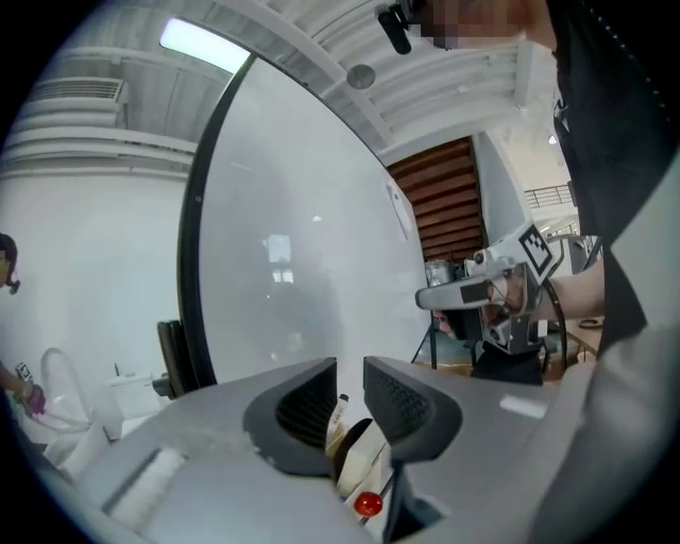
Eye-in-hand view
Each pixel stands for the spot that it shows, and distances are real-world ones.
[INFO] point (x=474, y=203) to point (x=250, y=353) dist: 289.3 centimetres
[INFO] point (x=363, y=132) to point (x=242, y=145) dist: 188.9 centimetres
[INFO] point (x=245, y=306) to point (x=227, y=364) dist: 6.1 centimetres
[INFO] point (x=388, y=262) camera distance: 49.3 centimetres
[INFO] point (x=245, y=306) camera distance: 15.1 centimetres
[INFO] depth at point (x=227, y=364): 12.3 centimetres
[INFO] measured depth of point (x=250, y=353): 14.5 centimetres
